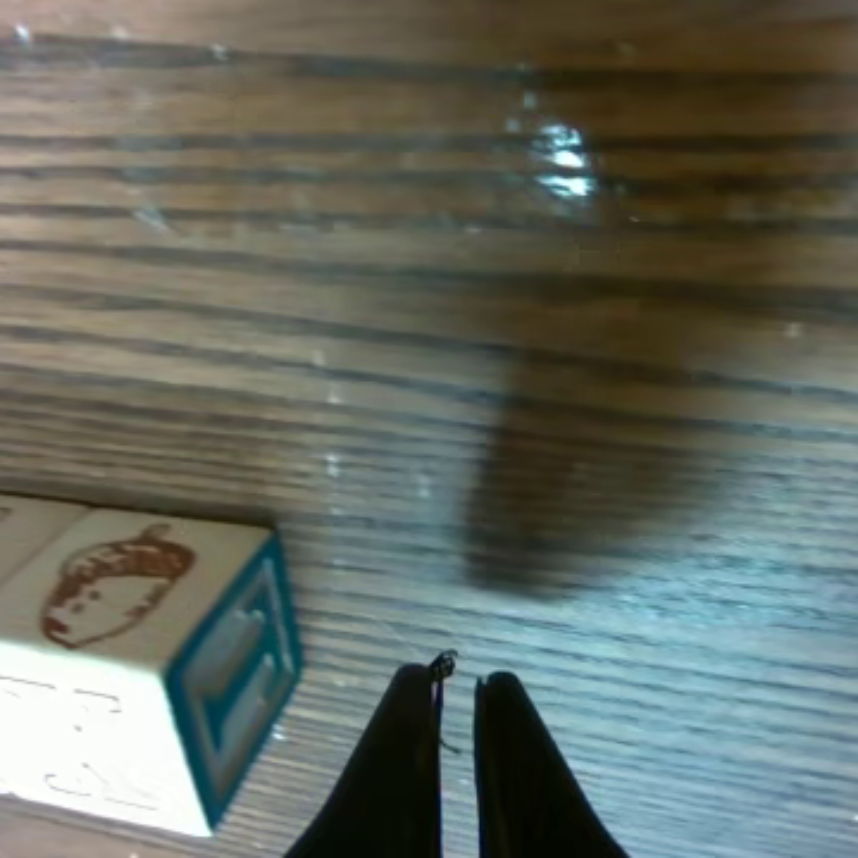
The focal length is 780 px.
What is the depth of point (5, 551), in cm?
10.7
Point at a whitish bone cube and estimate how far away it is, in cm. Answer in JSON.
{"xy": [129, 647], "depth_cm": 9.0}
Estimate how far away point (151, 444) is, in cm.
11.0
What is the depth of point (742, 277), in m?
0.081
